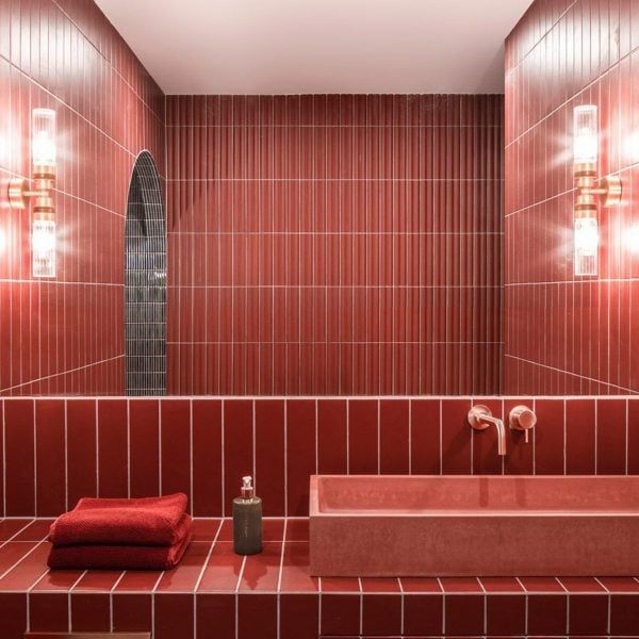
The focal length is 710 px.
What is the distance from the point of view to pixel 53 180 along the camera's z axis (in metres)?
1.94

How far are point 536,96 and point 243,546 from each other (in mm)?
1435

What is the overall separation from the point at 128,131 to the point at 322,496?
1.13m

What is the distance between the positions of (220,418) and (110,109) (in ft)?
3.01

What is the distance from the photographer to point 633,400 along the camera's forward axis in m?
1.93

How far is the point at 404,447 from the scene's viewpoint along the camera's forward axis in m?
1.96

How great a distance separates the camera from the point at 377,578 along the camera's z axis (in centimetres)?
154

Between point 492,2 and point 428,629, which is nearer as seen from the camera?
point 428,629

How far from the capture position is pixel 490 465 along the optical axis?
6.40 feet

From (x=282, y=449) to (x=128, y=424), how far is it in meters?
0.43

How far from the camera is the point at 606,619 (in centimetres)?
145

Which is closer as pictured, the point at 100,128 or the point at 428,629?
the point at 428,629

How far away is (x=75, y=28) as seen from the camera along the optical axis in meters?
1.96

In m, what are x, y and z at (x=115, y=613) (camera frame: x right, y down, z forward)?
(-0.41, 0.60, 1.44)

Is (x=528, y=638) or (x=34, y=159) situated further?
(x=34, y=159)

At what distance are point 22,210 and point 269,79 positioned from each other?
29.8 inches

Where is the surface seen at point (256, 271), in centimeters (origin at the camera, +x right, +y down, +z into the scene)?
(-17, -13, 196)

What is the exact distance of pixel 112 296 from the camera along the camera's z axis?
6.50ft

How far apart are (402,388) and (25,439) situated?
104 centimetres

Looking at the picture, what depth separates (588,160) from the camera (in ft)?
6.47

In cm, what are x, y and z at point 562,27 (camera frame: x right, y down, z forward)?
(68, -81, 198)
